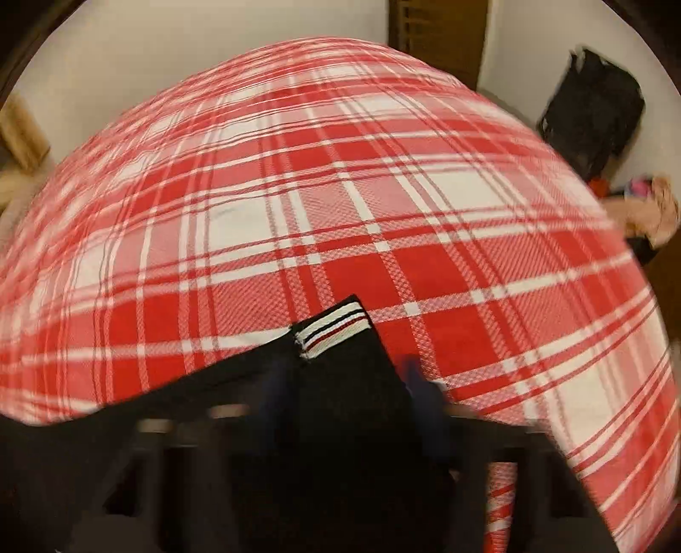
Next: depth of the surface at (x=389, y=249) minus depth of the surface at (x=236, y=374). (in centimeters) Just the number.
3.5

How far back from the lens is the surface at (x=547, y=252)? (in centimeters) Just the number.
15.7

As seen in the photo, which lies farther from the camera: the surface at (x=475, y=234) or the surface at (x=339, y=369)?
surface at (x=475, y=234)

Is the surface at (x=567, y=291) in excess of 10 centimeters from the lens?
Yes.

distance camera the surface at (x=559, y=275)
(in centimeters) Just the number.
14.7

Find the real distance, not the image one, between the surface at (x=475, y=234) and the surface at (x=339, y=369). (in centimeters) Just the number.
13.2

